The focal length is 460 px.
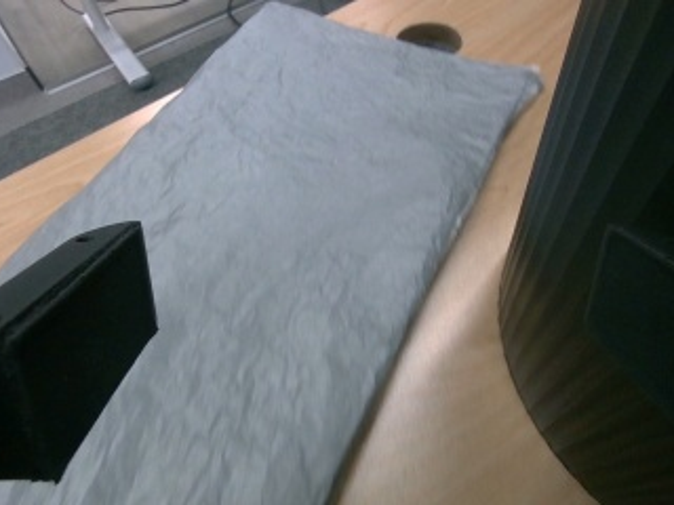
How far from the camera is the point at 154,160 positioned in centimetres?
29.2

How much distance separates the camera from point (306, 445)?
188 millimetres

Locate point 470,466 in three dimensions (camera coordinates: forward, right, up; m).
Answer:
(0.178, 0.053, -0.084)

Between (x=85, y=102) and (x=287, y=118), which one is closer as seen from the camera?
(x=287, y=118)

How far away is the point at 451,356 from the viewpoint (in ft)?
0.667

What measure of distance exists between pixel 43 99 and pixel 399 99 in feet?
4.862

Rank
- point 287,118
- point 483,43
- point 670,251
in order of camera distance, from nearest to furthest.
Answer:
point 670,251 → point 287,118 → point 483,43

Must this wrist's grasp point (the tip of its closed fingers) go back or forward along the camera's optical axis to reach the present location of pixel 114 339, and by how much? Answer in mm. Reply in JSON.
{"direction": "back", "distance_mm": 33}

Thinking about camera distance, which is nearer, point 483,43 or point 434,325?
point 434,325

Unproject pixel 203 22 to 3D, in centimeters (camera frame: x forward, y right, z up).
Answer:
(157.7, -46.1, 79.6)

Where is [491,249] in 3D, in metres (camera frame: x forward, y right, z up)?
(0.233, 0.080, 0.002)

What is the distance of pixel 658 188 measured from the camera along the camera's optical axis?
0.292 feet

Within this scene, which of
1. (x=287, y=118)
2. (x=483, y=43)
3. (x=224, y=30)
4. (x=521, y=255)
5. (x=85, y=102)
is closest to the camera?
(x=521, y=255)

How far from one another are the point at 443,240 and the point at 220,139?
0.159 m

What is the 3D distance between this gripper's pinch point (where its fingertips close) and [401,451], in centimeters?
11.6

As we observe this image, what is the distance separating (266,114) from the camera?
1.012 feet

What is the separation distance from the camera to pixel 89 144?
12.10 inches

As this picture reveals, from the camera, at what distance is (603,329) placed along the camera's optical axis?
0.083 meters

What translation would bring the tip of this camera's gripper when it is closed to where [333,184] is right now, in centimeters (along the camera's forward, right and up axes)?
(16.0, -0.8, 3.5)

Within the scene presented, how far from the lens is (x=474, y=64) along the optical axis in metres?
0.320

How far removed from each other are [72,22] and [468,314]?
1.942 meters

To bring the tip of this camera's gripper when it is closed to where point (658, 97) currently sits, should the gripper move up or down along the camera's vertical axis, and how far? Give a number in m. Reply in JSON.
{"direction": "up", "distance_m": 0.025}

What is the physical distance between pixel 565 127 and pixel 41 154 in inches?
57.14

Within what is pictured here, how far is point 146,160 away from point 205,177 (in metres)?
0.045

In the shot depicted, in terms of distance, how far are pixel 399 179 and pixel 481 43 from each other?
15.0 centimetres

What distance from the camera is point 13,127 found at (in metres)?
1.334

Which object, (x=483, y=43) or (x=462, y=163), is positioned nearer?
(x=462, y=163)
